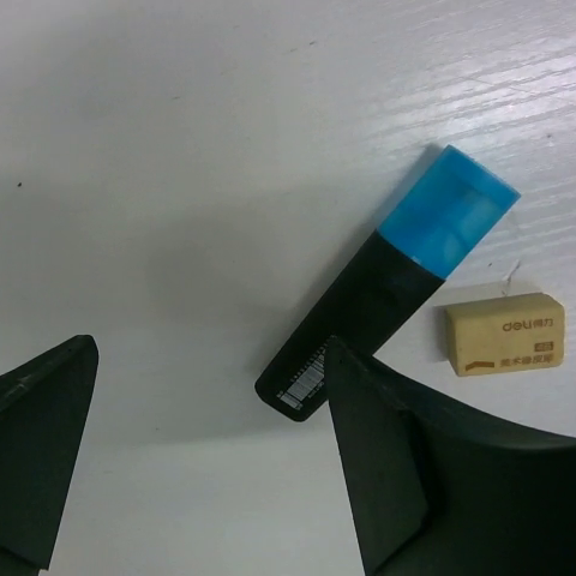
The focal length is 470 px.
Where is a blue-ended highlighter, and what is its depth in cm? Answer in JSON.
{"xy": [456, 201], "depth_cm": 13.5}
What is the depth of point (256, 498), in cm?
20.4
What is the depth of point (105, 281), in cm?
17.8
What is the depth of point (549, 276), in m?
0.151
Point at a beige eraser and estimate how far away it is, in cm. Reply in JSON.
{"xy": [515, 333], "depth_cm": 14.9}
